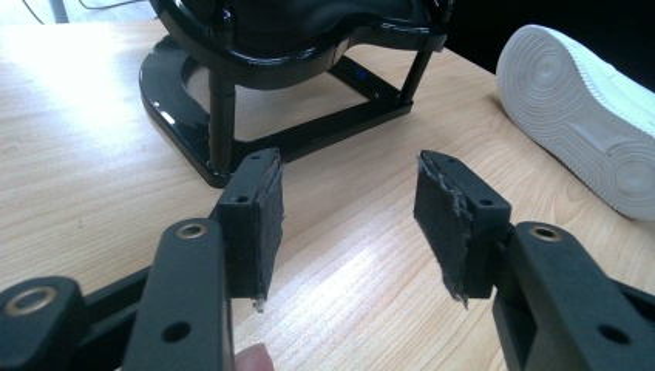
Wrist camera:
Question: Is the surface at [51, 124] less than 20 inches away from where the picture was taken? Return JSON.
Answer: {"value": true}

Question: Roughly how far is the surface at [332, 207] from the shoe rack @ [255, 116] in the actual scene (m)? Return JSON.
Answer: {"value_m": 0.128}

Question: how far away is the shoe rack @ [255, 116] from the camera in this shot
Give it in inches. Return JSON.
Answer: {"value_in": 12.9}

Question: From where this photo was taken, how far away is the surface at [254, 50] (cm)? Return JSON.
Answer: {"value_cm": 19.3}

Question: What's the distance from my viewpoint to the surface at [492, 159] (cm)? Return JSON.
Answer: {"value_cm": 37.8}

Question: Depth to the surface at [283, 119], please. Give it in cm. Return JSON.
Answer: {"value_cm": 33.7}

